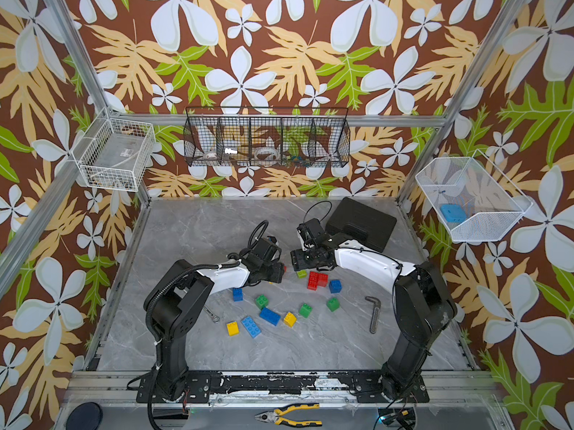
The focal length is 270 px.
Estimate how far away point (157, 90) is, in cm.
88.4
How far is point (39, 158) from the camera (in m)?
0.660
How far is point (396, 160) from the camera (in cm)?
111.4
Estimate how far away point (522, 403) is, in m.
0.678
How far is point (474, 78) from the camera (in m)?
0.827
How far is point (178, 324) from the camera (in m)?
0.489
